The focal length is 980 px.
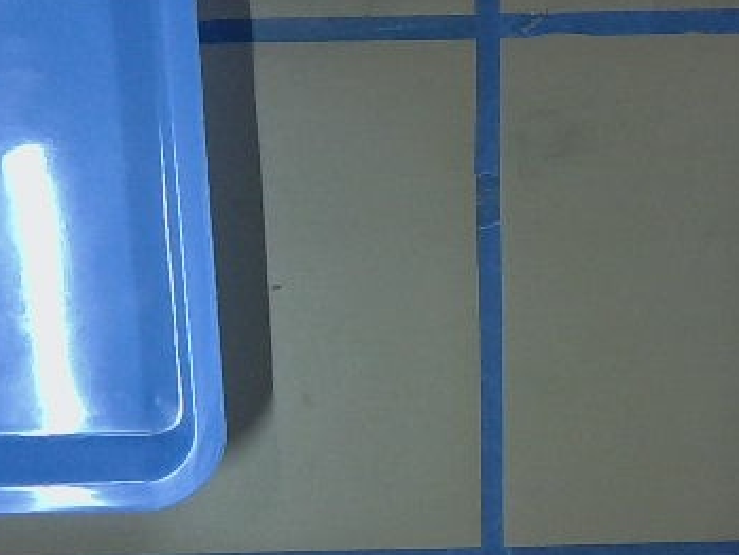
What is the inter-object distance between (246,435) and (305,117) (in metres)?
0.14

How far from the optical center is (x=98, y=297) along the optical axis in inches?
17.63

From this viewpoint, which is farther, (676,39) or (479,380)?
(479,380)

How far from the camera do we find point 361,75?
0.42 metres

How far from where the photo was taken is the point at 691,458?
43.8 cm

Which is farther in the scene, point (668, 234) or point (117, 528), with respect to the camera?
point (117, 528)

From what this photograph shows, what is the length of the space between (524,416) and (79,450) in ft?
0.65

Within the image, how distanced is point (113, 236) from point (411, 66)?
0.15 meters

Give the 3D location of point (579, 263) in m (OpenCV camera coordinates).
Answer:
(0.092, -0.006, 0.426)

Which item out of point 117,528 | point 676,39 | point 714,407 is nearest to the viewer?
point 676,39

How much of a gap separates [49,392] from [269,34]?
187 millimetres

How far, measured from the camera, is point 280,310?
442 millimetres

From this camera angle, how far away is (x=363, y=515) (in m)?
0.46

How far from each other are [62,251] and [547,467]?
235 mm

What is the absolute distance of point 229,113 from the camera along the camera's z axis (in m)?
0.43

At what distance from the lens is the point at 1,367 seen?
45.8cm

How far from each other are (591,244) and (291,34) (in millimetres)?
156

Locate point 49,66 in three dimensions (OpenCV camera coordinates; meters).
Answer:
(-0.133, -0.088, 0.430)

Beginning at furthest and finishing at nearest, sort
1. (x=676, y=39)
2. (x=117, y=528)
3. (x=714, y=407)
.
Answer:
1. (x=117, y=528)
2. (x=714, y=407)
3. (x=676, y=39)

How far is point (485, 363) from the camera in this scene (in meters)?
0.44

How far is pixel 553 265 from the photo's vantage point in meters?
0.43

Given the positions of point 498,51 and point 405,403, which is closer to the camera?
point 498,51

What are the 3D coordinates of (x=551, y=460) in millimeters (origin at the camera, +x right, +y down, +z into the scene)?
(83, 84, 444)
